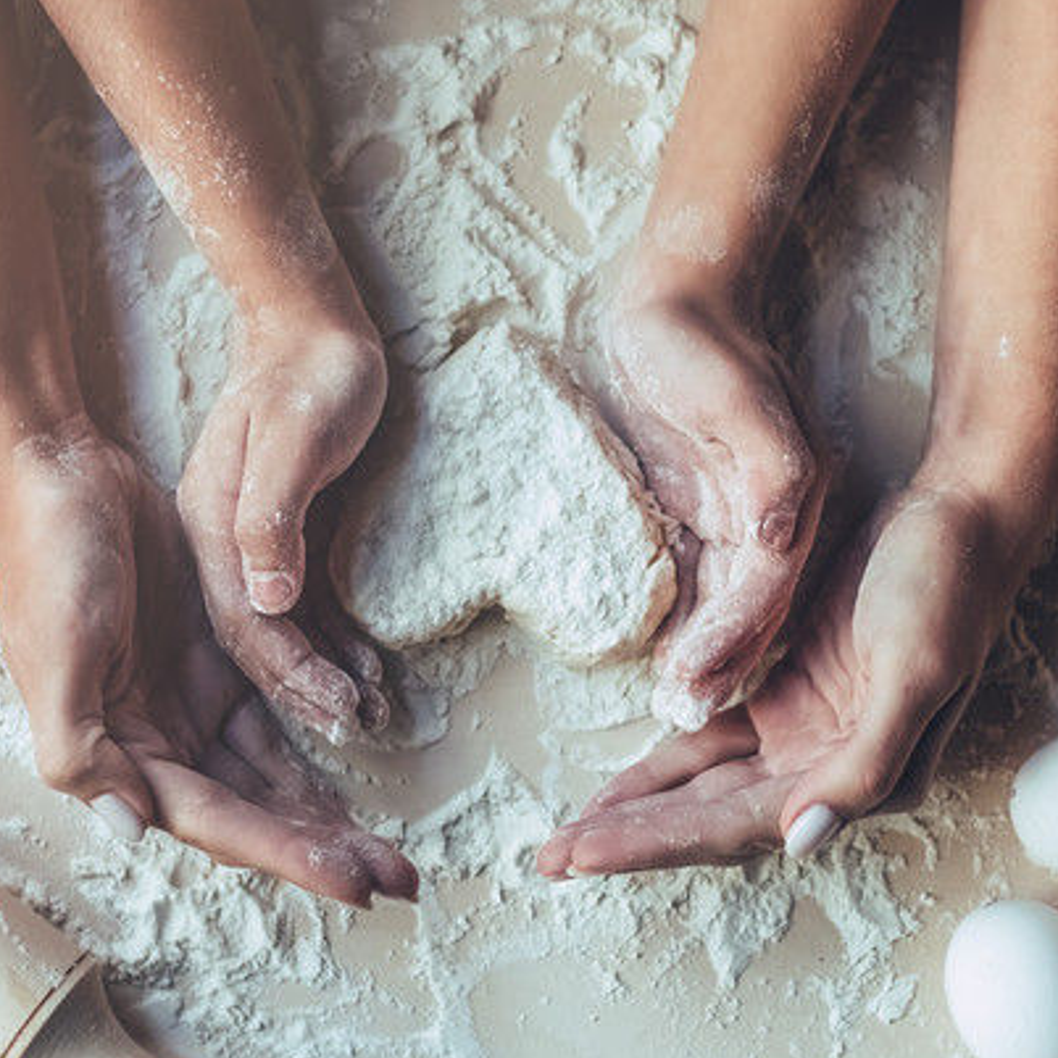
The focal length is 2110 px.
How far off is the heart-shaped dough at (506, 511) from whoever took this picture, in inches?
That's 22.5 inches.
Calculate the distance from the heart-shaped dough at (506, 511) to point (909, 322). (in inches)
Looks like 5.4 inches.
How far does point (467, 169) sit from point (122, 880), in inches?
My estimate is 8.9 inches.
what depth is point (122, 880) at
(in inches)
The camera is 23.4 inches from point (122, 880).
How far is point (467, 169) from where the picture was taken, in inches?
24.4 inches from the camera.
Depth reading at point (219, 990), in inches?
About 23.3 inches.
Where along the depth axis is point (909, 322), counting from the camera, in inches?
That's 24.2 inches.
